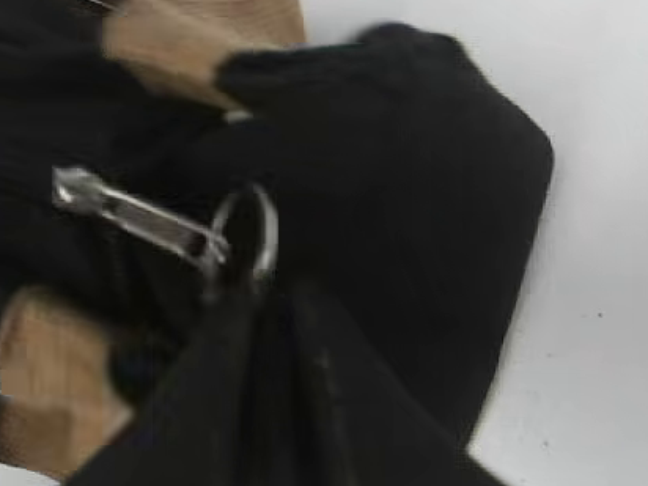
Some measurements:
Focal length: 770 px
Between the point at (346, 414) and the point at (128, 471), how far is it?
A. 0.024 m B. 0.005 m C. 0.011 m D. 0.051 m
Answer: A
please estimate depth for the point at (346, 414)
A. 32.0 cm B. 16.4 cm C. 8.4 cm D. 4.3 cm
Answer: C
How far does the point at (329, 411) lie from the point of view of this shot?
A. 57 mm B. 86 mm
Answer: B
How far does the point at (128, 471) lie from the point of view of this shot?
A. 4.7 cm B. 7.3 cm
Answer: B
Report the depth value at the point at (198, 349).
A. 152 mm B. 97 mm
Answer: B
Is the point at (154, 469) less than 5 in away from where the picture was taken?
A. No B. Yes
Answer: B
